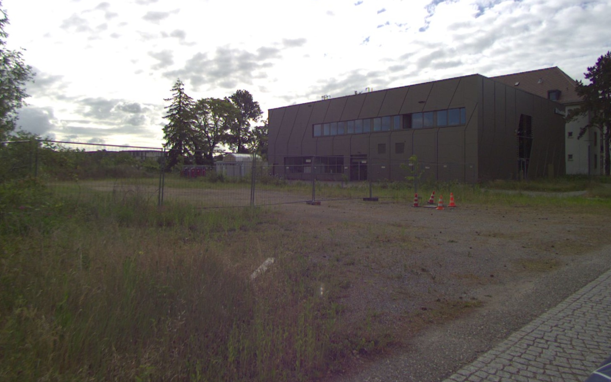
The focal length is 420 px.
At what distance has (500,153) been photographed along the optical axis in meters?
43.2

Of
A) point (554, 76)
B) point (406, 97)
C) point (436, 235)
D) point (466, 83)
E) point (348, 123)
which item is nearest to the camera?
point (436, 235)

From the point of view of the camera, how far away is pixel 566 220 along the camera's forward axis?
13490 millimetres

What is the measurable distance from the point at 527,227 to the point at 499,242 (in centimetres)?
324

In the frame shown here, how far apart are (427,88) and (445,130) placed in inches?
186

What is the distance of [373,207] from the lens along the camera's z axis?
16.1 meters

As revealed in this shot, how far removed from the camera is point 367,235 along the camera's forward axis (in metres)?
9.36

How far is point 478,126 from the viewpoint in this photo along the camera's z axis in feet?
131

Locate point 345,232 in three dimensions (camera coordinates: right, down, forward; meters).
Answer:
(0.90, 0.93, 9.96)

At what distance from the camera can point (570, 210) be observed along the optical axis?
1681 centimetres

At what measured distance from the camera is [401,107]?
4532 cm

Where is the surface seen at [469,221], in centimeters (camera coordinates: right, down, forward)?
(472, 82, 1274)

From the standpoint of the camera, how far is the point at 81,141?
11011mm

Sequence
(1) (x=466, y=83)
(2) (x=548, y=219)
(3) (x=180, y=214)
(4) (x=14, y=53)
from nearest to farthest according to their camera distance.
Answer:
(3) (x=180, y=214) < (4) (x=14, y=53) < (2) (x=548, y=219) < (1) (x=466, y=83)

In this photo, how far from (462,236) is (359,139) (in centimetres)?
4027

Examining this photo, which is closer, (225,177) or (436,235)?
(436,235)

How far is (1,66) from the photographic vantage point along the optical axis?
39.4 feet

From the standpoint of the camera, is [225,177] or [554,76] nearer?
[225,177]

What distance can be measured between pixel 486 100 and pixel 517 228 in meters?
32.8

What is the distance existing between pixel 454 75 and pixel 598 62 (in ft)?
114

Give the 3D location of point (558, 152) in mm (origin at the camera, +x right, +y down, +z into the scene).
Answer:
(31710, -4747, 55992)

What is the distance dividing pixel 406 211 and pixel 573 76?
78.2 metres

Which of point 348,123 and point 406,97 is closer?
point 406,97
